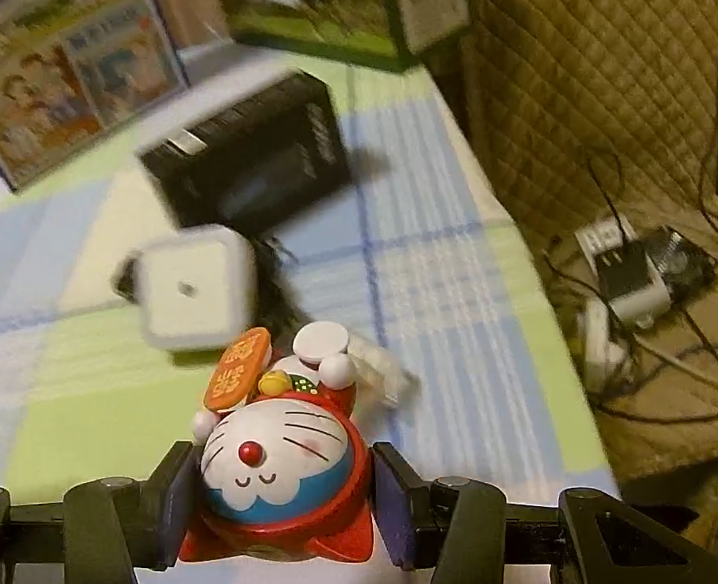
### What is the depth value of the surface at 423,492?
Roughly 4.0 inches

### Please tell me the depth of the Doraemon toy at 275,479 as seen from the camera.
Roughly 4.5 inches

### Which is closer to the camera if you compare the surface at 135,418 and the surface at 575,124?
The surface at 135,418

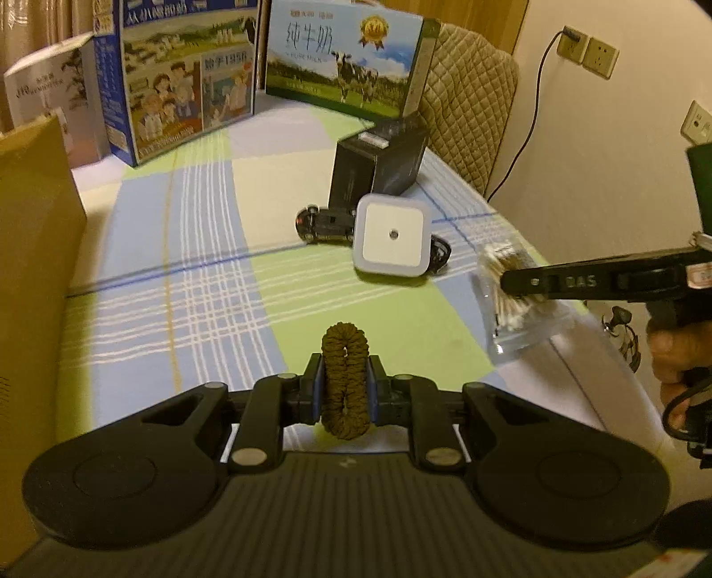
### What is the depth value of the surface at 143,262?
Roughly 10.1 inches

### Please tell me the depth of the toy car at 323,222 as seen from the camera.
Roughly 11.8 inches

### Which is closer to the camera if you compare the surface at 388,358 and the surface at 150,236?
The surface at 388,358

